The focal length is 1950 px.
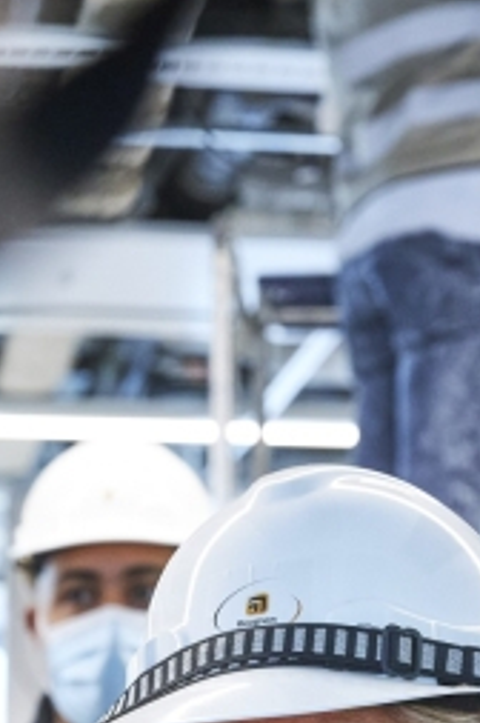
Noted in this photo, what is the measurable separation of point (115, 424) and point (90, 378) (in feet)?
0.69

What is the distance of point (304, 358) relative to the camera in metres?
6.67

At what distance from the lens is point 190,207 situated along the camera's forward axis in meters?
5.77

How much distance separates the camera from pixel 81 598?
2.60 m

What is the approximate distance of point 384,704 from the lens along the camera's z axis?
1.38 m

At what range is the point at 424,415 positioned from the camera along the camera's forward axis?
2.51 meters

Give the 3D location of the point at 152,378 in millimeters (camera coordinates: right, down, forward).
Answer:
(-350, 70, 7856)

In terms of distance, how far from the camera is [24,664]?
2.84 meters

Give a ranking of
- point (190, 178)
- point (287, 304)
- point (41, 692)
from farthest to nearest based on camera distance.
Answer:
point (190, 178), point (287, 304), point (41, 692)

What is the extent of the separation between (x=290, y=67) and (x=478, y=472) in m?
2.31

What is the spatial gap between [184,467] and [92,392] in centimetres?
515

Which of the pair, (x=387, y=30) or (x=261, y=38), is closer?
(x=387, y=30)

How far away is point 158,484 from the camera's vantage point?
106 inches

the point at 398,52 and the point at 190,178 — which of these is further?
the point at 190,178

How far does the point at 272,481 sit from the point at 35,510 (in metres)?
1.34

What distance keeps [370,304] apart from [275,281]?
1.76m

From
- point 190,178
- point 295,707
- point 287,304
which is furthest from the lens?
point 190,178

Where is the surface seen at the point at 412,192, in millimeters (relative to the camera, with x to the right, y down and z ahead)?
(236, -230, 2673)

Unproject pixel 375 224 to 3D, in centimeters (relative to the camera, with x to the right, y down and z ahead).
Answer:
(19, -19, 272)

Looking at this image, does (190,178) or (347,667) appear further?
(190,178)

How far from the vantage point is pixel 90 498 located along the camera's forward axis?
8.74 feet

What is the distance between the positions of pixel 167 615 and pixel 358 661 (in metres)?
0.18

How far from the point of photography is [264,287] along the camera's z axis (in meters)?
4.49
